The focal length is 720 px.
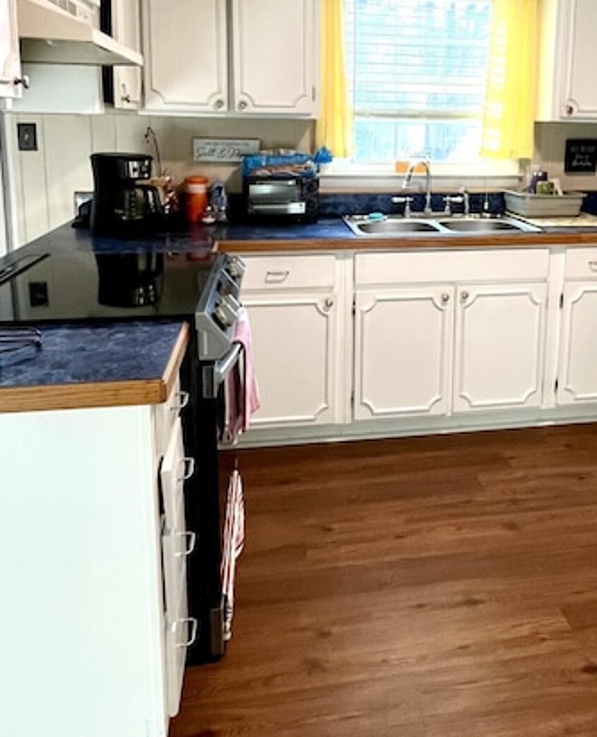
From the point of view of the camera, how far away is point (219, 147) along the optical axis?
332 cm

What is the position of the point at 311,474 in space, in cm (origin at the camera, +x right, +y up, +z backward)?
(6, -40, -292)

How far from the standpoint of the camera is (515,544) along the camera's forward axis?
94.0 inches

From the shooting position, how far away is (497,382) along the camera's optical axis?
3153 millimetres

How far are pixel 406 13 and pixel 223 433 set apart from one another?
2.46 metres

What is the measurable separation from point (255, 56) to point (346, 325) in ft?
4.01

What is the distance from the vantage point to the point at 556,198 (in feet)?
10.8

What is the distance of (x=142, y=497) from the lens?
55.6 inches

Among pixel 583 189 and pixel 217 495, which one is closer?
pixel 217 495

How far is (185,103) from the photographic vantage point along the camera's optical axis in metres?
3.05

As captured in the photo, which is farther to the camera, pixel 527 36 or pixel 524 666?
pixel 527 36

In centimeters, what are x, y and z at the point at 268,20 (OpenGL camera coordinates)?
(-13, 149, -298)

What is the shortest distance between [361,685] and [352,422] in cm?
141

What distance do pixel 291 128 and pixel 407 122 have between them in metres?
0.59

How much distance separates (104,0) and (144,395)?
5.93 ft

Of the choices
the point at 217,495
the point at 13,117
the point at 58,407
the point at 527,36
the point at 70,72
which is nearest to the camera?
the point at 58,407

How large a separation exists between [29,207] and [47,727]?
1.90 m

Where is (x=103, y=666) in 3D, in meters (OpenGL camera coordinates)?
(-0.36, -0.55, -1.51)

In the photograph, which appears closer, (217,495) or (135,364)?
(135,364)

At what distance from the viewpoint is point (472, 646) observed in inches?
77.2

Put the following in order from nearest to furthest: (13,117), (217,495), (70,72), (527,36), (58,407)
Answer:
(58,407), (217,495), (70,72), (13,117), (527,36)

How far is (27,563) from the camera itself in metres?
1.43

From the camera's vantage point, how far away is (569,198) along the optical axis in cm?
332
